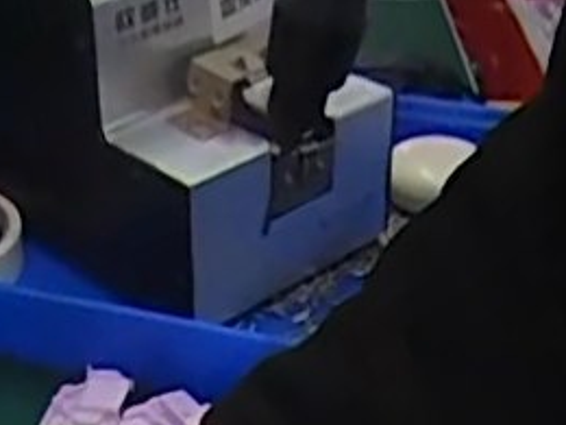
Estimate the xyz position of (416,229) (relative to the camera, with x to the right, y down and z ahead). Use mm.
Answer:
(37, 5, 344)

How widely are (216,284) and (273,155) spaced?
0.192ft

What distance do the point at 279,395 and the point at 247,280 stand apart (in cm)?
17.4

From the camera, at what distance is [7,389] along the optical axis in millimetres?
495

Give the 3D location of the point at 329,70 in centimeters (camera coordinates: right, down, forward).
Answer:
(1.6, -4.9, 43.7)

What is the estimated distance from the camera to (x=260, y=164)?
19.74 inches

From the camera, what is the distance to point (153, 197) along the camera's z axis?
49.8cm

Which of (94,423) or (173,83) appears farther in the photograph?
(173,83)

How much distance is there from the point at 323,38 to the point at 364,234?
0.159 metres

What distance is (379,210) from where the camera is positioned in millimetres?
572

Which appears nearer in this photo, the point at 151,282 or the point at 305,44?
the point at 305,44

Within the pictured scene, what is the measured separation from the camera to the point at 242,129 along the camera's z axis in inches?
19.98

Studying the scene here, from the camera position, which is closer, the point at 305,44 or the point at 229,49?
the point at 305,44

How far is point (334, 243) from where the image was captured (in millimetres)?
554

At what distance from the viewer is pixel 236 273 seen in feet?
1.697

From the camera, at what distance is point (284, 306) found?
54.1 centimetres

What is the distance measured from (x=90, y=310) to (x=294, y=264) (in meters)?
0.102

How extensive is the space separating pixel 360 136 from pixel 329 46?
0.115 m

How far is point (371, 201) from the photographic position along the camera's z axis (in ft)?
1.848

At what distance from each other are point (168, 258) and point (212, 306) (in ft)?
0.097

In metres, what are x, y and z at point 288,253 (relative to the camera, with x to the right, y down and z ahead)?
(0.002, 0.018, 0.532)
